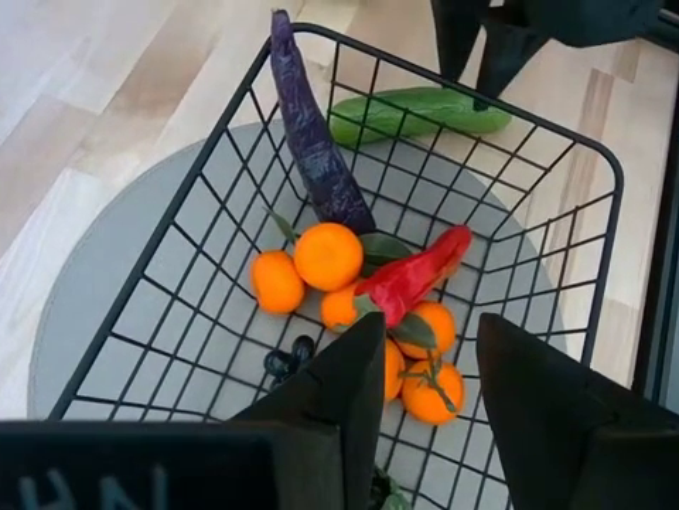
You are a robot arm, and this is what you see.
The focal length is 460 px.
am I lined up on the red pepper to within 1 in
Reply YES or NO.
NO
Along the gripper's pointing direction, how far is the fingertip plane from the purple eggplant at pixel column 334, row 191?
8.6 in
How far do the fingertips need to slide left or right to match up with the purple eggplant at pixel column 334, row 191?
left: 2.0 in
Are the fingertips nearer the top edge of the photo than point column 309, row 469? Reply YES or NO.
YES
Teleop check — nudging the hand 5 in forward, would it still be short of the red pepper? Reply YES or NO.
YES
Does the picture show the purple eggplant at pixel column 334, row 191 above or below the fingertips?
above
